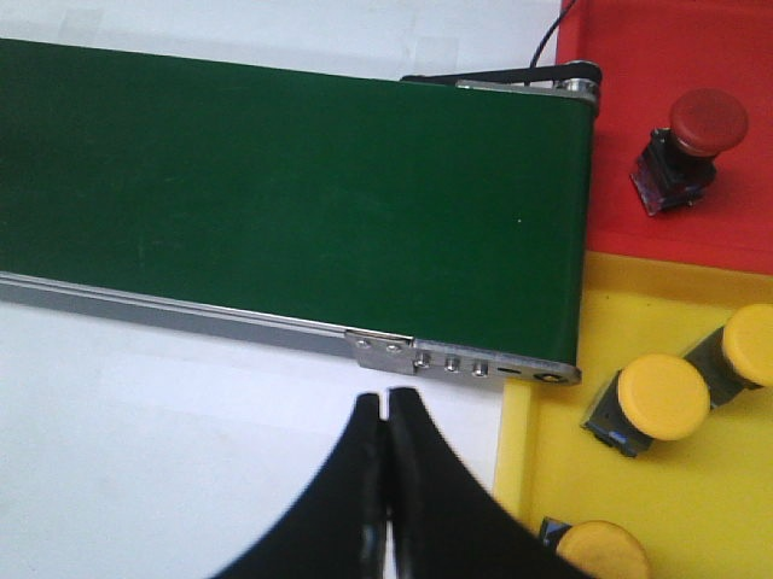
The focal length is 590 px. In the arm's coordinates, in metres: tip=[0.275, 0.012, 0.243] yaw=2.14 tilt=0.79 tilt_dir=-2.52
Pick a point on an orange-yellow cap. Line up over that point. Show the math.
Orange-yellow cap: at (599, 548)
Where the gripper would land: (420, 511)
Gap right in the picture ~ 0.072 m
Gap up in the picture ~ -0.019 m
Picture right, in the arm's axes = (cos(yaw), sin(yaw)) = (cos(2.14), sin(2.14)) = (-0.539, 0.842)
Picture up, in the arm's axes = (-sin(yaw), cos(yaw)) = (-0.842, -0.539)
Move = gap right * picture right + gap up * picture up = 0.072 * (-0.539, 0.842) + (-0.019) * (-0.842, -0.539) = (-0.023, 0.071) m
New position = tip + move = (0.275, 0.012) + (-0.023, 0.071) = (0.252, 0.083) m
Length of the move = sqrt((-0.023)**2 + 0.071**2) = 0.075 m
Already lined up (within 0.02 m)? 0.075 >= 0.02, so no
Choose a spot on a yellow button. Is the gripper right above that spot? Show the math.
Yellow button: at (661, 389)
Where the gripper would land: (420, 511)
Gap right in the picture ~ 0.109 m
Gap up in the picture ~ 0.044 m
Picture right, in the arm's axes = (cos(yaw), sin(yaw)) = (cos(2.14), sin(2.14)) = (-0.539, 0.842)
Picture up, in the arm's axes = (-sin(yaw), cos(yaw)) = (-0.842, -0.539)
Move = gap right * picture right + gap up * picture up = 0.109 * (-0.539, 0.842) + 0.044 * (-0.842, -0.539) = (-0.096, 0.068) m
New position = tip + move = (0.275, 0.012) + (-0.096, 0.068) = (0.179, 0.080) m
Length of the move = sqrt((-0.096)**2 + 0.068**2) = 0.118 m
Lined up (within 0.02 m)? 0.118 >= 0.02, so no
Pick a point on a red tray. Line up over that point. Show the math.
Red tray: at (658, 48)
Where the gripper would land: (420, 511)
Gap right in the picture ~ 0.179 m
Gap up in the picture ~ 0.296 m
Picture right, in the arm's axes = (cos(yaw), sin(yaw)) = (cos(2.14), sin(2.14)) = (-0.539, 0.842)
Picture up, in the arm's axes = (-sin(yaw), cos(yaw)) = (-0.842, -0.539)
Move = gap right * picture right + gap up * picture up = 0.179 * (-0.539, 0.842) + 0.296 * (-0.842, -0.539) = (-0.346, -0.009) m
New position = tip + move = (0.275, 0.012) + (-0.346, -0.009) = (-0.071, 0.003) m
Length of the move = sqrt((-0.346)**2 + (-0.009)**2) = 0.346 m
Already lined up (within 0.02 m)? 0.346 >= 0.02, so no
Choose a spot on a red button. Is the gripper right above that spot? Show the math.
Red button: at (709, 121)
Where the gripper would land: (420, 511)
Gap right in the picture ~ 0.158 m
Gap up in the picture ~ 0.180 m
Picture right, in the arm's axes = (cos(yaw), sin(yaw)) = (cos(2.14), sin(2.14)) = (-0.539, 0.842)
Picture up, in the arm's axes = (-sin(yaw), cos(yaw)) = (-0.842, -0.539)
Move = gap right * picture right + gap up * picture up = 0.158 * (-0.539, 0.842) + 0.180 * (-0.842, -0.539) = (-0.237, 0.036) m
New position = tip + move = (0.275, 0.012) + (-0.237, 0.036) = (0.038, 0.048) m
Length of the move = sqrt((-0.237)**2 + 0.036**2) = 0.240 m
Lined up (within 0.02 m)? 0.240 >= 0.02, so no
